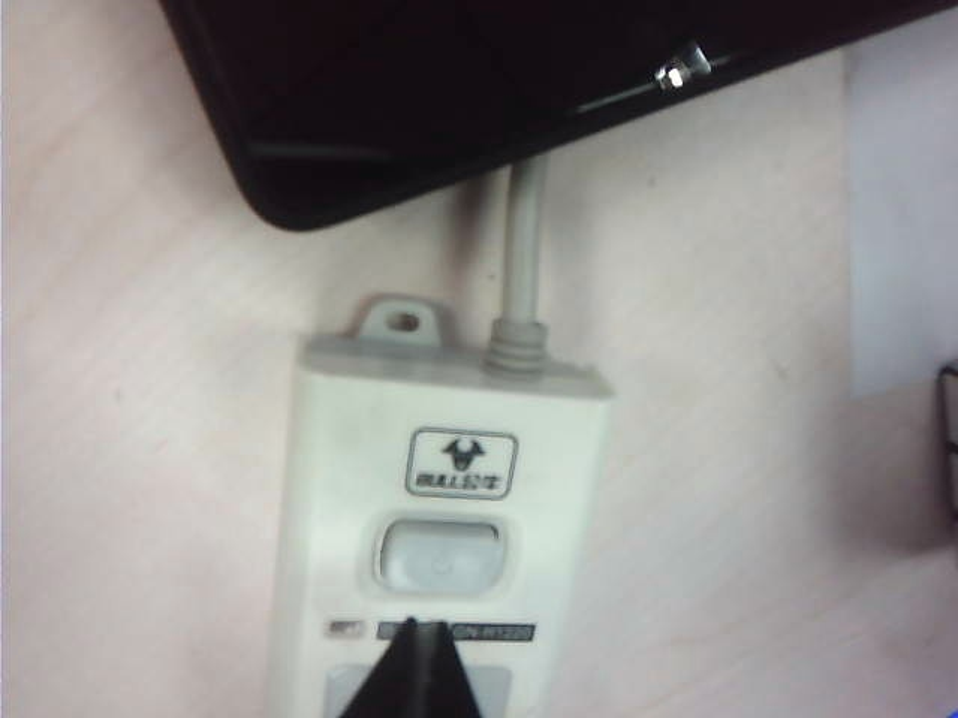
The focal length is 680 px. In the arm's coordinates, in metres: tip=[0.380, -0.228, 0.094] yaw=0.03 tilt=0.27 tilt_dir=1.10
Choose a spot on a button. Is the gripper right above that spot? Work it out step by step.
Button: at (440, 551)
Where the gripper would land: (420, 536)
Offset right in the picture ≈ 0.004 m
Offset up in the picture ≈ -0.004 m
Picture right, in the arm's axes = (cos(yaw), sin(yaw)) = (cos(0.03), sin(0.03)) = (1.000, 0.030)
Picture up, in the arm's axes = (-sin(yaw), cos(yaw)) = (-0.030, 1.000)
Move = offset right × picture right + offset up × picture up = 0.004 × (1.000, 0.030) + (-0.004) × (-0.030, 1.000) = (0.004, -0.004) m
New position = tip + move = (0.380, -0.228) + (0.004, -0.004) = (0.384, -0.232) m
Length of the move = √(0.004² + (-0.004)²) = 0.006 m
Lined up (within 0.02 m)? 0.006 < 0.02, so yes
